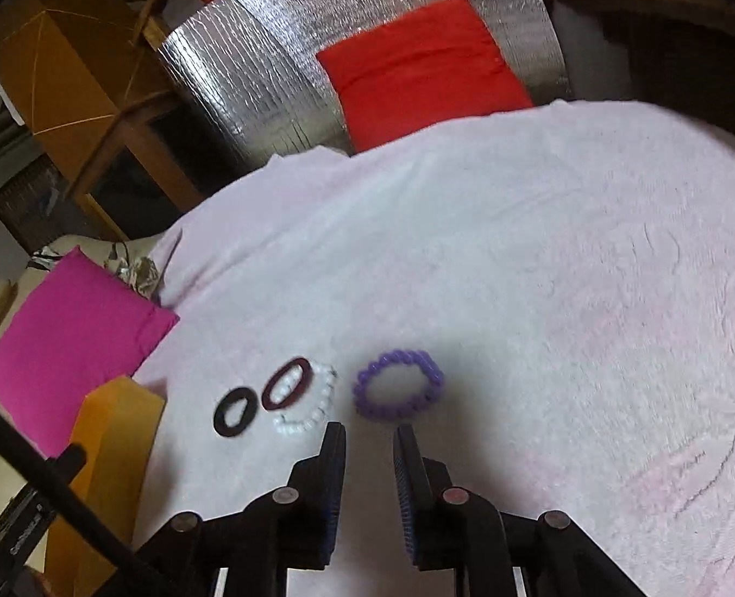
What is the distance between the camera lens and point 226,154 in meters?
0.931

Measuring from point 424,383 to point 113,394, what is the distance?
1.311 feet

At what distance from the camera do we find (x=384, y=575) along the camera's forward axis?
0.410 feet

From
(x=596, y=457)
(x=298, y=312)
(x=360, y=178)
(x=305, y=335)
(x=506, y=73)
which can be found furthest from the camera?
(x=506, y=73)

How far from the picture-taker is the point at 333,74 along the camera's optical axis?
696 mm

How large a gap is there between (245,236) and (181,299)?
195 mm

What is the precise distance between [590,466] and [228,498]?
0.797 feet

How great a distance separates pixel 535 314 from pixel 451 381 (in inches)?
2.76

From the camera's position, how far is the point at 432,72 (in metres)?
0.584

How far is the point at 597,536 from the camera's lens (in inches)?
3.66

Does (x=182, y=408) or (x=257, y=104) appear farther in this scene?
(x=257, y=104)

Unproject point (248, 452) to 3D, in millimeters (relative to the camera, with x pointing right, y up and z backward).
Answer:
(-94, -118, -228)

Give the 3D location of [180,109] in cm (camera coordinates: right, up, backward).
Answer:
(-56.3, 60.8, -79.3)

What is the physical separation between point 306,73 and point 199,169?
1.344 feet

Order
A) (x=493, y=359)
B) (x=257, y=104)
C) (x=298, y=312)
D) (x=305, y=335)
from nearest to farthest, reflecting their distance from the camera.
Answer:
(x=493, y=359) → (x=305, y=335) → (x=298, y=312) → (x=257, y=104)

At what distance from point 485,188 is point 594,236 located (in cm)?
13.7

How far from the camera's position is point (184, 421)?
11.45 inches

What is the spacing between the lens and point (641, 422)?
0.117 metres

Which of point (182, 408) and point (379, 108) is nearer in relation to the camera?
point (182, 408)

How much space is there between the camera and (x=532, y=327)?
0.189m

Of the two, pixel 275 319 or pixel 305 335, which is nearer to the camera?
pixel 305 335

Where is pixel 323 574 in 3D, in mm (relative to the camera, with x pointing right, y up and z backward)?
(-25, -150, -136)

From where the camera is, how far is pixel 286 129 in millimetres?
881
